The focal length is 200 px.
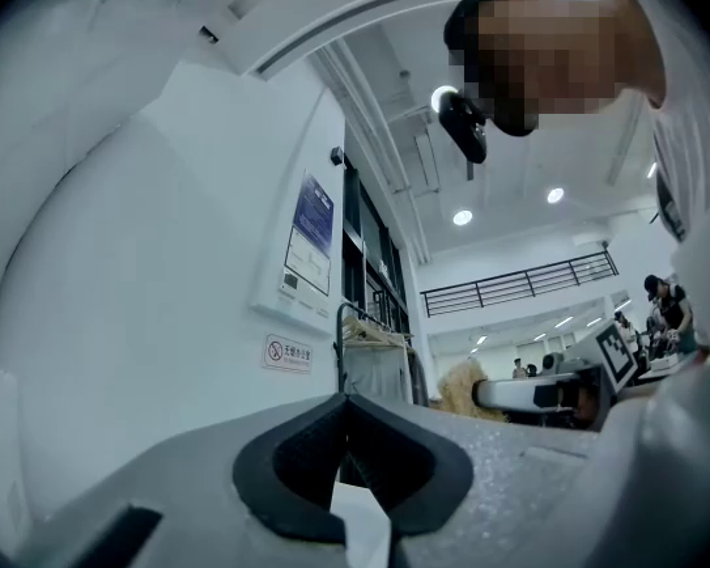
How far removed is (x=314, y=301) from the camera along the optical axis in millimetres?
807

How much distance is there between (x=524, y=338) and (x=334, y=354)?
7.287 metres

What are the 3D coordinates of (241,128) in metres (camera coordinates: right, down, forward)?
(-0.462, -0.660, 0.641)

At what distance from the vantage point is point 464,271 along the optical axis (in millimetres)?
5208

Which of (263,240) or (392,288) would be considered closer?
(263,240)

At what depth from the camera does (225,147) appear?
562 millimetres

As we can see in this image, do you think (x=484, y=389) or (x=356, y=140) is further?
(x=356, y=140)

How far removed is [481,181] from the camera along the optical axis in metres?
4.015

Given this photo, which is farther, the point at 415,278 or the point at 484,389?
the point at 415,278

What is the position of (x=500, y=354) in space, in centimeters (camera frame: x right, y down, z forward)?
(485.2, 224.3, 555.0)

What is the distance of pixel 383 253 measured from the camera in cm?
419.6

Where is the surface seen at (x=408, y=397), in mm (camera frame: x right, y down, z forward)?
(302, 619, 974)

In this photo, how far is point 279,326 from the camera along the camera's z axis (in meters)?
0.654

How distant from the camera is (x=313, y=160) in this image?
1.132 metres

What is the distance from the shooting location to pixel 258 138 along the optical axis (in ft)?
2.412

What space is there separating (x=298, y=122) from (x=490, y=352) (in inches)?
295.96

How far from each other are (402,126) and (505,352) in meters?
6.992

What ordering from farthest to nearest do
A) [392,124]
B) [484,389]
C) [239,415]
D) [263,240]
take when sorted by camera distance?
1. [392,124]
2. [263,240]
3. [239,415]
4. [484,389]

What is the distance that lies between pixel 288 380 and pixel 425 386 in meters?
1.029

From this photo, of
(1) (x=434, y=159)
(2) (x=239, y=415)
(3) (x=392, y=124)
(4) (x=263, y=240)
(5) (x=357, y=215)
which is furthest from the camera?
(1) (x=434, y=159)

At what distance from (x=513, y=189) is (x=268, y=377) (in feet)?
20.194

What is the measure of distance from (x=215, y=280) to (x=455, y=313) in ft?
17.895

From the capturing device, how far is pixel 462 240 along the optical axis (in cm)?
557.8
